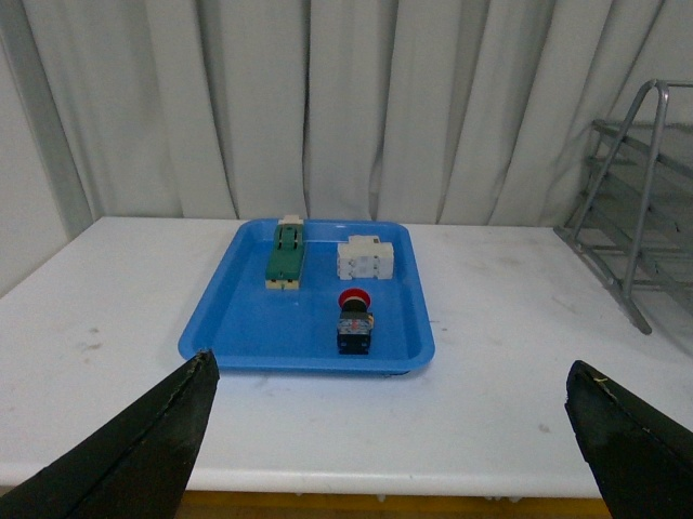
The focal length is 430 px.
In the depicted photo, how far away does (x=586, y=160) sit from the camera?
0.657 metres

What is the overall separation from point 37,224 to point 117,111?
0.198m

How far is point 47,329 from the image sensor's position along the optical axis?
0.495 metres

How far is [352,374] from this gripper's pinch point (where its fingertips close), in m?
0.356

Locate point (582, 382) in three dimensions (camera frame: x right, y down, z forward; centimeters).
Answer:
(5.1, 2.5, 9.3)

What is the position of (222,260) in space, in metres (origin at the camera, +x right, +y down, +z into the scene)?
(-0.166, -0.008, 0.581)

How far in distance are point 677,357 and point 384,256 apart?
1.154 ft

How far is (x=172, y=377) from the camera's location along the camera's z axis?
3.39 inches

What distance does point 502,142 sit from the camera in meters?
0.652

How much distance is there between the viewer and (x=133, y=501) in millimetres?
70

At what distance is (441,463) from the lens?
363mm

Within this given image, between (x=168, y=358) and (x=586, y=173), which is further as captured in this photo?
(x=586, y=173)

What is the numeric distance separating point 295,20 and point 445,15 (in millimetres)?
194

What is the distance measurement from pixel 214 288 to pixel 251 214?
225 millimetres

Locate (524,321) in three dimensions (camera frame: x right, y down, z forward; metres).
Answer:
(0.218, 0.068, 0.526)

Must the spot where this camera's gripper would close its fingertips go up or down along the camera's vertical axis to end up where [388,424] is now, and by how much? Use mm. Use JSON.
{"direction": "down", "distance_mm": 124}

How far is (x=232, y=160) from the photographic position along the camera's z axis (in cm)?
67.1

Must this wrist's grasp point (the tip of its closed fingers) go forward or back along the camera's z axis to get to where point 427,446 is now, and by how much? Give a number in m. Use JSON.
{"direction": "forward", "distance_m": 0.276}

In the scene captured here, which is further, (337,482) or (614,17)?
(614,17)

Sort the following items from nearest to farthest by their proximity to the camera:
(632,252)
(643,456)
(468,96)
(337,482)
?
(643,456) < (337,482) < (632,252) < (468,96)

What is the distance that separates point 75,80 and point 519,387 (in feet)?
2.290

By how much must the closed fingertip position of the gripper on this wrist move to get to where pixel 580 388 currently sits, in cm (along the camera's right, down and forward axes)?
(4.2, 0.5, -0.9)

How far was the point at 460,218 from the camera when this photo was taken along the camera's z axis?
729 mm

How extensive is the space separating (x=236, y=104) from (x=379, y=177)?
0.240 meters

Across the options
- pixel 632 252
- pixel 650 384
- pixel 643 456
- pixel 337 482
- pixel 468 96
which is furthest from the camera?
pixel 468 96

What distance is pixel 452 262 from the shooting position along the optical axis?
2.105 feet
